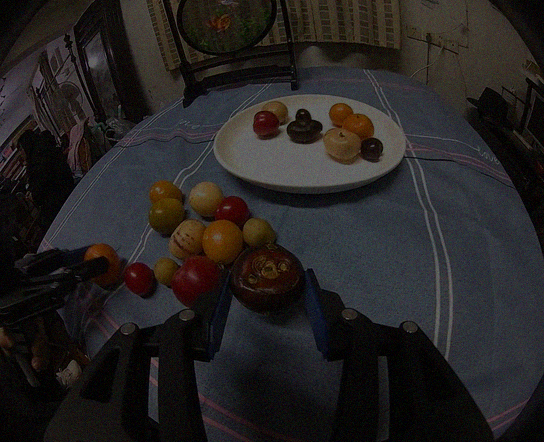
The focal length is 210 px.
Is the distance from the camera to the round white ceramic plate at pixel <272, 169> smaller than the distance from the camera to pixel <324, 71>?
Yes
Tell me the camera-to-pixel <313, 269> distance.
Roughly 163 millimeters
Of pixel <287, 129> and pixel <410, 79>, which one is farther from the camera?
Pixel <410, 79>
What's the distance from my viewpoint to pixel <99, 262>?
Roughly 150 millimeters
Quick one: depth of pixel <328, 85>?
Roughly 436 millimeters
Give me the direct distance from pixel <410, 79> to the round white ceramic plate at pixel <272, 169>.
Roughly 639 millimeters
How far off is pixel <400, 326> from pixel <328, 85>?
Roughly 550 millimeters
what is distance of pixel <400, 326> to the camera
Roughly 65 millimeters
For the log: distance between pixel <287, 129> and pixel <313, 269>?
Roughly 199 millimeters
